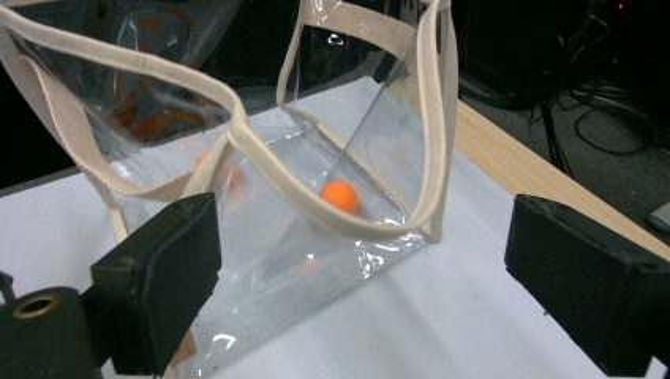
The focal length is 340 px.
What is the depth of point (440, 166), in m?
0.149
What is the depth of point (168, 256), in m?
0.066
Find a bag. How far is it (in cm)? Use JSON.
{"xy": [319, 161], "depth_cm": 38.9}
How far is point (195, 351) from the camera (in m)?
0.235
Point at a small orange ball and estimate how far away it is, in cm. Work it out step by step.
Location: (338, 193)
Edge pixels: (325, 186), (358, 203)
Apparent size = sqrt((358 - 325)^2 + (203 - 186)^2) = 37 px
True size: about 3.3 cm
Depth = focal length * true size / apparent size = 340 * 3.3 / 37 = 30.3 cm
